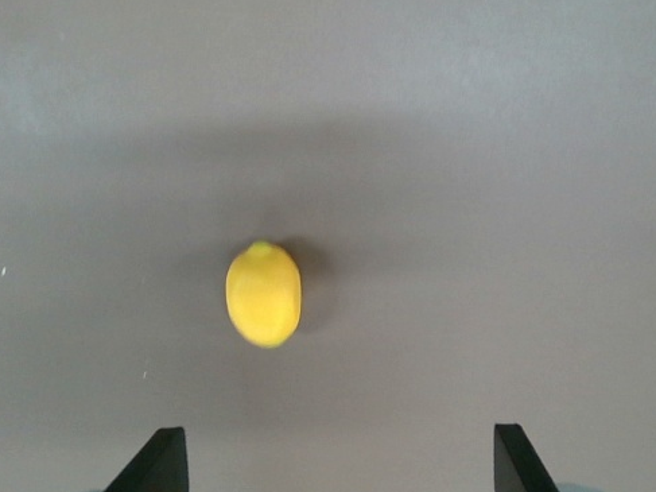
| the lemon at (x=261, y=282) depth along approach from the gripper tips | 26.0 cm |
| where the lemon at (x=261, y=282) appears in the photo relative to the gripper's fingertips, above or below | above |
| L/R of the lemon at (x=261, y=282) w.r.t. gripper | left |
